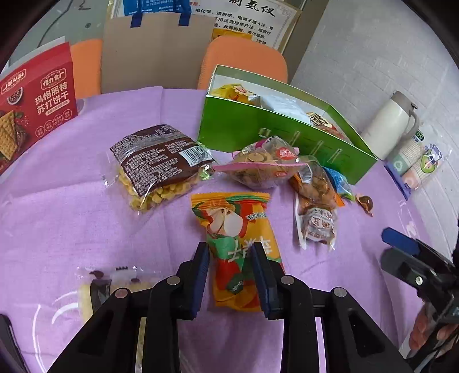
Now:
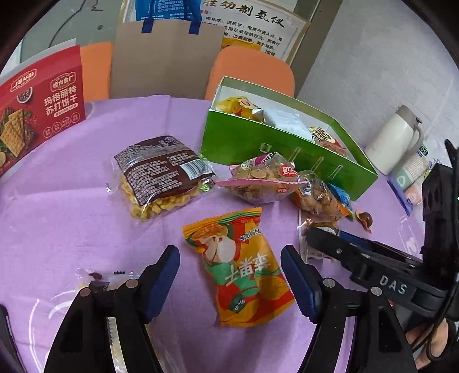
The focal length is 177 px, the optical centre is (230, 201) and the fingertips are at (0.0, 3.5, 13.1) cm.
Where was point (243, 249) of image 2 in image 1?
[249, 227]
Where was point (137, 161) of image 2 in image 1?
[134, 151]
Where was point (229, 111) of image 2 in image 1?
[226, 98]
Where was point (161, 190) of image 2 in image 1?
[161, 178]
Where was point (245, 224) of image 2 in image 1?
[252, 205]
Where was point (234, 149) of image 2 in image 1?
[233, 135]
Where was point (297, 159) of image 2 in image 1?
[297, 144]
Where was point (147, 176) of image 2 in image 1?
[145, 165]
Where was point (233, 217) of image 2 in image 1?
[240, 197]
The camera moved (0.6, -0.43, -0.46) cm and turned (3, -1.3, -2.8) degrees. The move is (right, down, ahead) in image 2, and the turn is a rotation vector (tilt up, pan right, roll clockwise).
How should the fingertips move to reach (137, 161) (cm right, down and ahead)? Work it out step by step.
Same point in image 1: (134, 151)
Lens distortion: too large to triangulate
Estimated depth ≈ 14.2 cm
Right of the camera ≈ -8.4 cm
Down from the camera ≈ -3.6 cm
Offset = (right, down, depth) - fingertips = (-8.4, -3.6, 14.2) - (0.0, 3.5, 13.1) = (-8.4, -7.1, 1.1) cm
Between the fingers? no
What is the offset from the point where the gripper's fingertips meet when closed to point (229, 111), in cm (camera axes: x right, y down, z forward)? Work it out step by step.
Same point in image 1: (226, 98)
Lens distortion: too large to triangulate
Estimated depth ≈ 28.3 cm
Right of the camera ≈ -0.1 cm
Down from the camera ≈ -15.8 cm
Offset = (right, down, depth) - fingertips = (-0.1, -15.8, 28.3) - (0.0, 3.5, 13.1) = (-0.1, -19.3, 15.2) cm
Between the fingers? no
